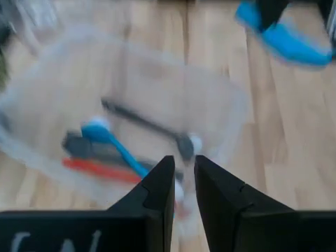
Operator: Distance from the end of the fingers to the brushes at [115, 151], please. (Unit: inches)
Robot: It's 11.2 inches.
